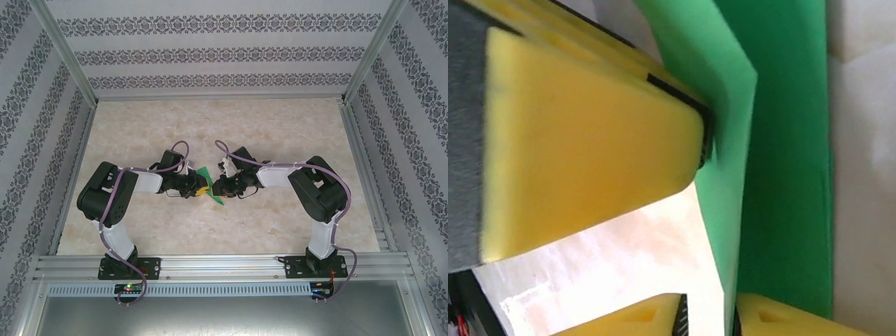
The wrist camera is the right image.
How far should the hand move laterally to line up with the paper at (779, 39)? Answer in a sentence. The horizontal offset in the image from the tool tip to the paper at (779, 39) is 13 millimeters to the right.
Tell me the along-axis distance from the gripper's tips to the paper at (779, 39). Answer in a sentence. In the pointing direction, the distance still to close between the jaws and the paper at (779, 39) is 15 millimeters.
